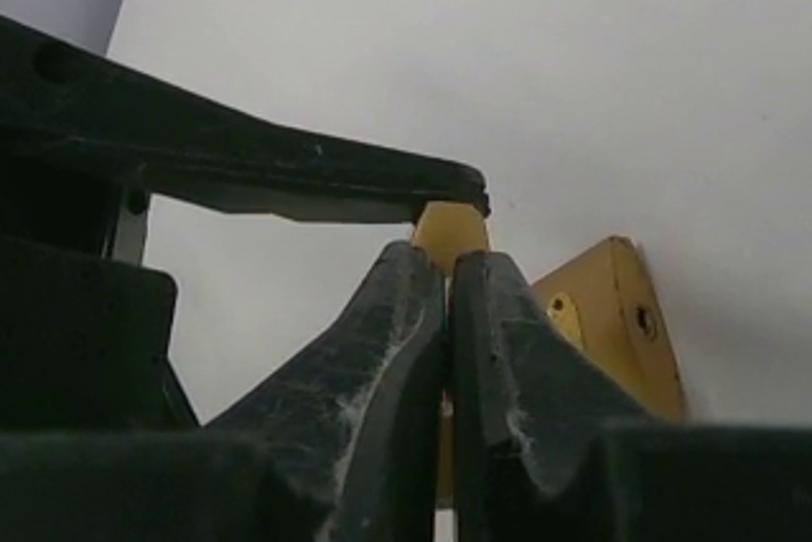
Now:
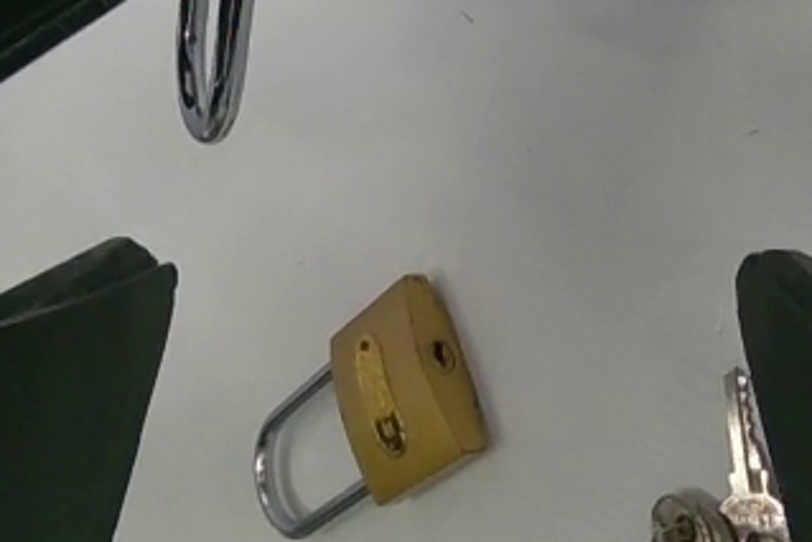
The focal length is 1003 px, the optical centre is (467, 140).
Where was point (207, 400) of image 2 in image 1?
hidden
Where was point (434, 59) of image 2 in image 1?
[658, 19]
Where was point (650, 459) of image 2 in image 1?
out of view
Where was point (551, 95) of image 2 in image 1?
[797, 63]
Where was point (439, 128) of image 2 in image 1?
[658, 90]
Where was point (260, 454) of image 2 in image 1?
hidden
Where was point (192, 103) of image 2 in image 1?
moved
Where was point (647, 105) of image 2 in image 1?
out of view
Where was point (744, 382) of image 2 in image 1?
out of view
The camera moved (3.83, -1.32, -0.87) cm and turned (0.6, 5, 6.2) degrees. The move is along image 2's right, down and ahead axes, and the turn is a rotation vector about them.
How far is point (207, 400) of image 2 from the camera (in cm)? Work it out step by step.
In image 1: hidden, so can't triangulate
Estimated depth ≈ 40.8 cm
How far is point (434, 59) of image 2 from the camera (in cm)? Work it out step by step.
In image 1: (658, 19)
Lens distortion: small
Corrected for the turn = (658, 19) rotated by (-0.6, -5, -6.2) degrees = (555, 16)
Shift in x = 555 - 434 = 121 px
Pixels from centre = 555 - 467 = 88 px
Depth = (focal length × move right - pixels from centre × move ahead) / shift = (1003 × 3.83 - 88 × (-0.87)) / 121 = (3841.49 - (-76.56)) / 121 = 3918.05 / 121 = 32.4 cm
